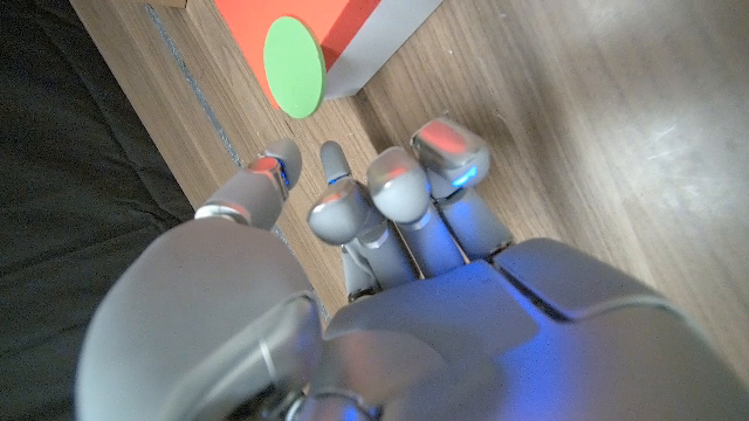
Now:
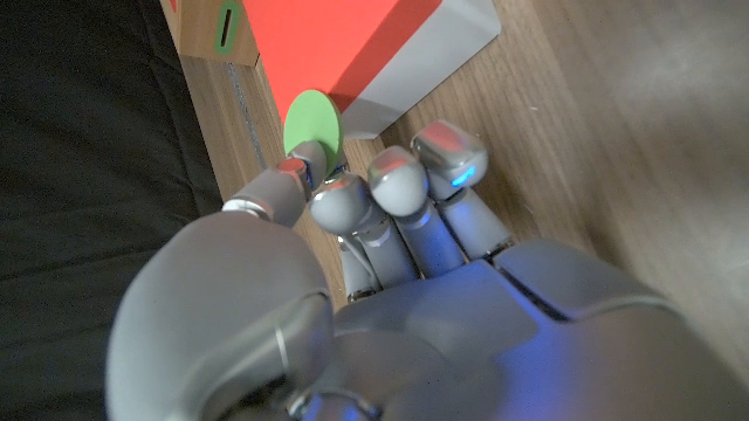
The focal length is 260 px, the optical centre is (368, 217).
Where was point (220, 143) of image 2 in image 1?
[157, 109]
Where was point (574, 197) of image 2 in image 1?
[544, 100]
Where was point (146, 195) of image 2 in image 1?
[79, 183]
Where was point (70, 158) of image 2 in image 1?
out of view
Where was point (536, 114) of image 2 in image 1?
[508, 22]
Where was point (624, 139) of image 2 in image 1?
[586, 37]
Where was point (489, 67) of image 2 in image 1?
out of view
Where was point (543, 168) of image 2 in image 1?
[516, 78]
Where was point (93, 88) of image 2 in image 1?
out of view
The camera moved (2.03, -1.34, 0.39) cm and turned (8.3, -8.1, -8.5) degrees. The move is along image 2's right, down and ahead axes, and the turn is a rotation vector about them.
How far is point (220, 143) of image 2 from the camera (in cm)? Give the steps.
Match in image 1: (157, 109)
Lens distortion: small, but non-square pixels can throw off triangulation
Estimated depth ≈ 52.9 cm
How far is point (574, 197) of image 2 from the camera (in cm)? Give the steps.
Match in image 1: (544, 100)
Lens distortion: small, but non-square pixels can throw off triangulation
Estimated depth ≈ 13.3 cm
